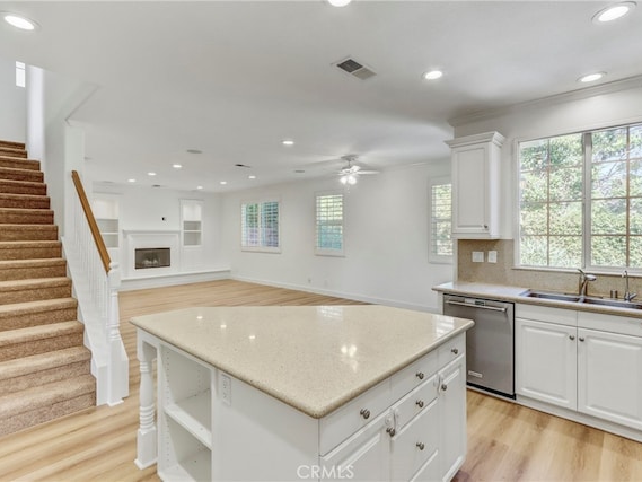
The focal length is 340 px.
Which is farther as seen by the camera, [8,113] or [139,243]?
[139,243]

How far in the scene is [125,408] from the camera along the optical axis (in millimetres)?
2700

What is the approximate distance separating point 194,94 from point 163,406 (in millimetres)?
2421

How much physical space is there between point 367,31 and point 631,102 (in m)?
2.25

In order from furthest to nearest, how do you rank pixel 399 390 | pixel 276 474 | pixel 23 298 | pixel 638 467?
pixel 23 298 > pixel 638 467 > pixel 399 390 > pixel 276 474

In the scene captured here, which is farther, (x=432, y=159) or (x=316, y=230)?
(x=316, y=230)

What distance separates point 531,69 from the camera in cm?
243

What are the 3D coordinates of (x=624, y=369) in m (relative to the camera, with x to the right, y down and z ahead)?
(2.07, 0.88, 2.27)

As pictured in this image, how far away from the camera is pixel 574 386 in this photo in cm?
247

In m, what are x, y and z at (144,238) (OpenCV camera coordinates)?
(-4.35, -0.05, 8.32)

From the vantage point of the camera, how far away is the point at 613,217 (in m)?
2.77

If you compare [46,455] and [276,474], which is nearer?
[276,474]

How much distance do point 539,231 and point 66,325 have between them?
14.4 ft

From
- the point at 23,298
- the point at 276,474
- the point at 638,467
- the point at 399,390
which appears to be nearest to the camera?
the point at 276,474

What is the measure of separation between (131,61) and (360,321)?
2.36 m

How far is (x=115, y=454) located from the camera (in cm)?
215

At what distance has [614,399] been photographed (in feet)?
7.59

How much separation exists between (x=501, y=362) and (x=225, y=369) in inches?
96.9

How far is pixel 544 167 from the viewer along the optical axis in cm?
310

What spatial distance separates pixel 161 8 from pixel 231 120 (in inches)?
70.2

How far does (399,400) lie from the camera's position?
1.38 metres

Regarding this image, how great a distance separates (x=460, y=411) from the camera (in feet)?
6.12

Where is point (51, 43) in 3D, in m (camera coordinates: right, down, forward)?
(-1.71, -1.25, 2.14)
